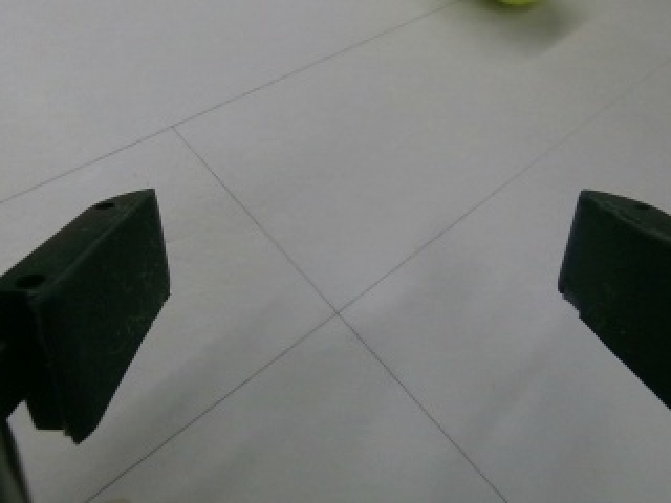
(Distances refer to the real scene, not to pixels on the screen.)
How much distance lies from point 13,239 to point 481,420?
0.143 metres

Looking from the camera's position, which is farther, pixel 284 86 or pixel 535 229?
pixel 284 86

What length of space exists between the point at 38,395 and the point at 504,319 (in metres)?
0.117

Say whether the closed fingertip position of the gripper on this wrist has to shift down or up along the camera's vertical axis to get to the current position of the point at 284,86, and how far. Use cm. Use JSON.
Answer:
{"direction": "up", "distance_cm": 6.1}

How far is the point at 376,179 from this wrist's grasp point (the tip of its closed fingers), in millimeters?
56

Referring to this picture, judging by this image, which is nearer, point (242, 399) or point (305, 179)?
point (242, 399)

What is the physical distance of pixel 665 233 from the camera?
0.237 feet

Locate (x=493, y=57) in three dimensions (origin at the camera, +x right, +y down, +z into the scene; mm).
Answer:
(72, -88, 206)

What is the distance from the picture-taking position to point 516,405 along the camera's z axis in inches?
4.81

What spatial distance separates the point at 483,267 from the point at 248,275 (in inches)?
2.88

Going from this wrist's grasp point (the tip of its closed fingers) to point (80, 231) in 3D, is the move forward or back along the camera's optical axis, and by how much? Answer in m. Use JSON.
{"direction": "back", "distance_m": 0.032}

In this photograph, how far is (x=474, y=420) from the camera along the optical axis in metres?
0.119

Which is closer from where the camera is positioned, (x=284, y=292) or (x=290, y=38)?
(x=284, y=292)

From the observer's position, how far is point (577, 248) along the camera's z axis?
8.9 centimetres

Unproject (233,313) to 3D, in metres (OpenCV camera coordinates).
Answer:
(-0.029, 0.018, 0.129)

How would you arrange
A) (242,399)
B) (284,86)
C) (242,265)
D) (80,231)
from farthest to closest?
(284,86)
(242,265)
(242,399)
(80,231)

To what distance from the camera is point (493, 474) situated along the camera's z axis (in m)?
0.112

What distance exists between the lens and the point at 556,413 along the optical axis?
122 mm

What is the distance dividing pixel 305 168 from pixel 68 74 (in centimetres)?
10.1

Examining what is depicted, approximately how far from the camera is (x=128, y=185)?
0.488 feet

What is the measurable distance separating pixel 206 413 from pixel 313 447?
0.028 meters

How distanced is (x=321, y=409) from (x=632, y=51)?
0.229 metres

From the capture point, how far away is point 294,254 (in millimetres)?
141

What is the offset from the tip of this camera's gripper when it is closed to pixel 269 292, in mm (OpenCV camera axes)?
(-24, 17, 26)

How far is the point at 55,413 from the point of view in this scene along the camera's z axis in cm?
6.7

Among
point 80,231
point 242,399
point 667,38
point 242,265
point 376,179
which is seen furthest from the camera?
point 667,38

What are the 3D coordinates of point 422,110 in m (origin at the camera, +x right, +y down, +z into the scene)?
(0.035, -0.056, 0.181)
